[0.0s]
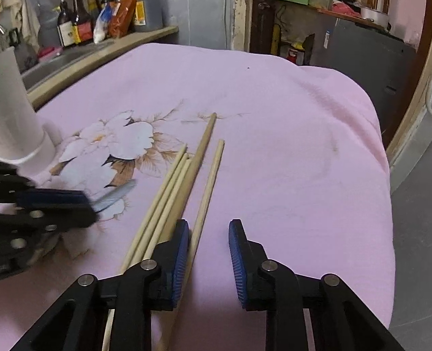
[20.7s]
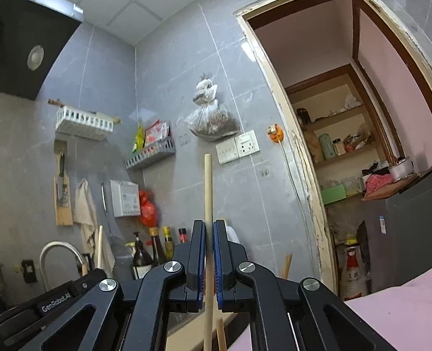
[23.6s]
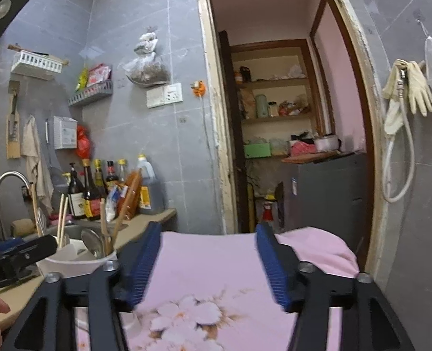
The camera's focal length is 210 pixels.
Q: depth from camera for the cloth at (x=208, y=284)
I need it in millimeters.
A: 337 millimetres.
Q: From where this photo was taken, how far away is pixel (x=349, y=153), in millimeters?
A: 1091 millimetres.
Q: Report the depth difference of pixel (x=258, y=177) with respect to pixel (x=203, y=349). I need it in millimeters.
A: 1942 millimetres.
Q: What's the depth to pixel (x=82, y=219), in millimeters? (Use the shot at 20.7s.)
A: 662 millimetres.
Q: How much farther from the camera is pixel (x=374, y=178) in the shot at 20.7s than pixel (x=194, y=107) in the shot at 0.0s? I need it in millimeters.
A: 1129 millimetres.
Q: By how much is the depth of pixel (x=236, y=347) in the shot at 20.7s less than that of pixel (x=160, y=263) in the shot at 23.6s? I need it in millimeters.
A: 138 millimetres.
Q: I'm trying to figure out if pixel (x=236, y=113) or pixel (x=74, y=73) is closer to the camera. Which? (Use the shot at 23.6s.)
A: Pixel (x=74, y=73).
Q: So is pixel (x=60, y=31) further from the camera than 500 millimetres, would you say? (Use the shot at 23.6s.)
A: Yes.
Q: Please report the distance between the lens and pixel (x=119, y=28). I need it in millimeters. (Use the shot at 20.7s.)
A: 1068 millimetres.
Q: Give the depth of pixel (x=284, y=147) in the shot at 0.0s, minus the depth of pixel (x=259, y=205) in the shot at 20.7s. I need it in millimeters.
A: -564 millimetres.
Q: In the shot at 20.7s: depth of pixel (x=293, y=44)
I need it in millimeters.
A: 1627 millimetres.
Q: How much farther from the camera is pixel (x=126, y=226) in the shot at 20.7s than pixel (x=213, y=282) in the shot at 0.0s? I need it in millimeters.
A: 757 millimetres.
